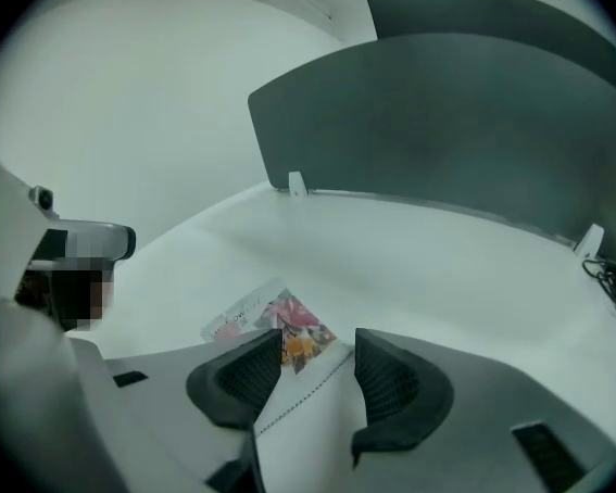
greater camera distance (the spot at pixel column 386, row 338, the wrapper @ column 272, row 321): wrapper @ column 272, row 321
